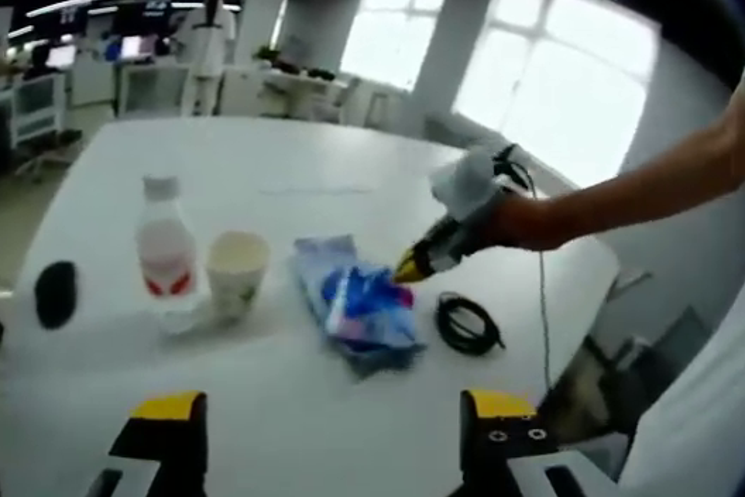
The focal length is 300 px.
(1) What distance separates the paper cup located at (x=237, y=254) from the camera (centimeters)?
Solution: 30.6 centimeters.
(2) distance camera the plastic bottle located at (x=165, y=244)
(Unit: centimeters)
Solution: I'd estimate 21.8 centimeters.
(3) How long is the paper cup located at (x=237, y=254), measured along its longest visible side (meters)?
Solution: About 0.101 meters.
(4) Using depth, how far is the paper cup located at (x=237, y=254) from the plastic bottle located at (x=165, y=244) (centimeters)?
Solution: 9.6 centimeters or so.
